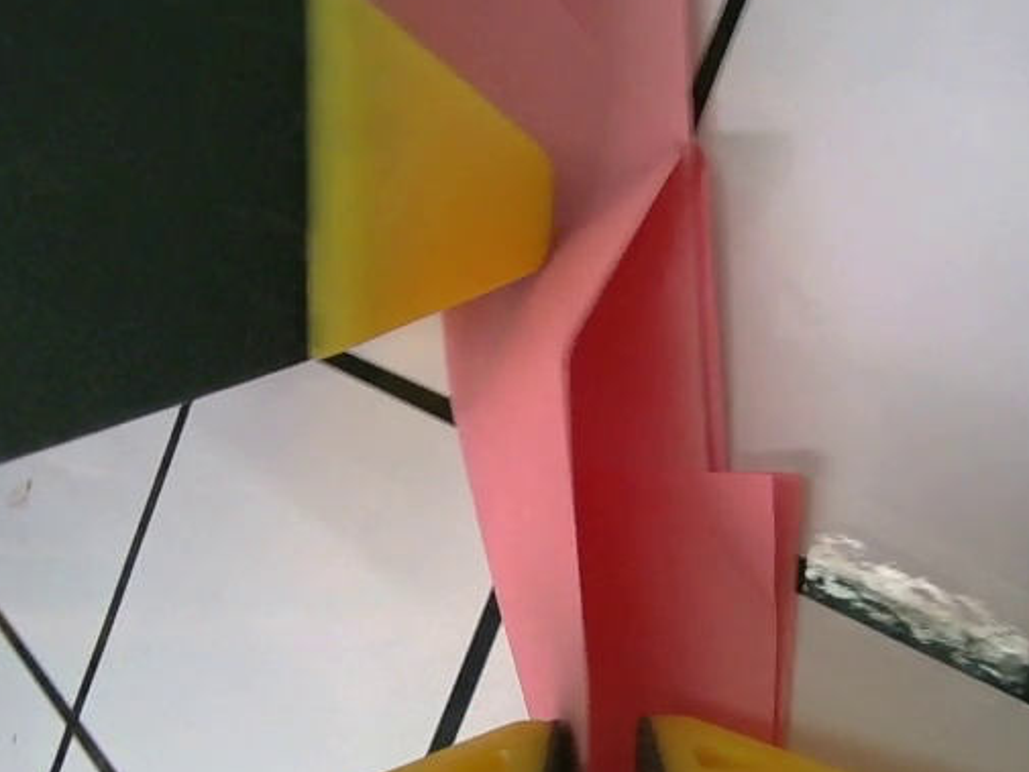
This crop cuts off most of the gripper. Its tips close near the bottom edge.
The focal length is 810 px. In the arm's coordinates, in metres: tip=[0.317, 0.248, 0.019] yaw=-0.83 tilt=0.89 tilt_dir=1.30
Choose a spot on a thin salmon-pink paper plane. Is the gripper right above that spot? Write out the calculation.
Thin salmon-pink paper plane: pixel (642, 559)
Spot straight below the gripper: (617, 759)
Gap right in the picture ≈ 0.003 m
Gap up in the picture ≈ 0.024 m
Picture right, in the arm's axes = (cos(yaw), sin(yaw)) = (cos(-0.83), sin(-0.83)) = (0.675, -0.738)
Picture up, in the arm's axes = (-sin(yaw), cos(yaw)) = (0.738, 0.675)
Move = gap right × picture right + gap up × picture up = 0.003 × (0.675, -0.738) + 0.024 × (0.738, 0.675) = (0.020, 0.014) m
Target = tip + move = (0.317, 0.248) + (0.020, 0.014) = (0.337, 0.262) m
Length of the move = √(0.020² + 0.014²) = 0.024 m
Lined up (within 0.02 m)? 0.024 ≥ 0.02, so no
